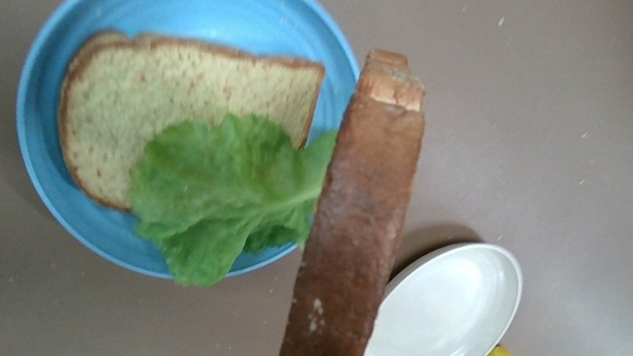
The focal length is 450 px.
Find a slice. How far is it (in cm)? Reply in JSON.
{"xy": [362, 203], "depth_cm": 9.6}
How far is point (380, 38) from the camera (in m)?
0.316
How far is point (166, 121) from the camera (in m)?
0.261
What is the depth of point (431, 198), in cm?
40.8
